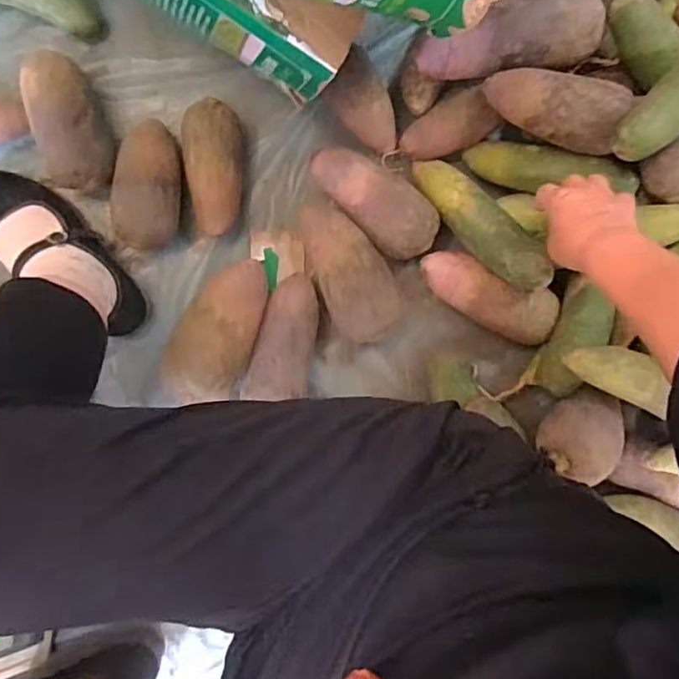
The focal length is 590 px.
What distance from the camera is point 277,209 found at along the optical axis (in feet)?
2.328

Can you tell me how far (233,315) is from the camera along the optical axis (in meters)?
0.644

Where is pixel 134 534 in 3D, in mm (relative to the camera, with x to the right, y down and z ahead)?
(-106, 99, 323)

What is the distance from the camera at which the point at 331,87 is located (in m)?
0.674

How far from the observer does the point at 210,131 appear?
2.068 ft

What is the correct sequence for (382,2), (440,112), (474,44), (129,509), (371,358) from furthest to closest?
1. (371,358)
2. (440,112)
3. (474,44)
4. (382,2)
5. (129,509)

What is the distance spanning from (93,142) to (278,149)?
209 mm

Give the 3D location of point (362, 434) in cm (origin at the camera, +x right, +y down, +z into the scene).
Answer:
(1.5, 5.8, 38.0)

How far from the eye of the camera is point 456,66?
61.3 cm

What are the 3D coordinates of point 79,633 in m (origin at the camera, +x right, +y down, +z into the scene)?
(-0.306, 0.342, 0.751)

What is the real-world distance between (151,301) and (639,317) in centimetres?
52.7

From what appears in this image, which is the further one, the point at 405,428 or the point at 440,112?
the point at 440,112

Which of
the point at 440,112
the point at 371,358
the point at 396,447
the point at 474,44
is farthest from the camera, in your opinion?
the point at 371,358

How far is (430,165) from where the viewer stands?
68.8cm

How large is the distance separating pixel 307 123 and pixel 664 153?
0.396 meters

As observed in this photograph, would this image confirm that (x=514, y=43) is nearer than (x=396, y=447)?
No

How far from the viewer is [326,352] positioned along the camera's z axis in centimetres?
72.6

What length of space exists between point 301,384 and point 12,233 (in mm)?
341

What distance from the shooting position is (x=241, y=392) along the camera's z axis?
2.241 feet

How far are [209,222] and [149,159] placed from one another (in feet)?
0.302

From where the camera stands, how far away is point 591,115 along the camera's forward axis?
22.53 inches

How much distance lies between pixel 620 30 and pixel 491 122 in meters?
0.162

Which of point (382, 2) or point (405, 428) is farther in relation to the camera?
point (382, 2)
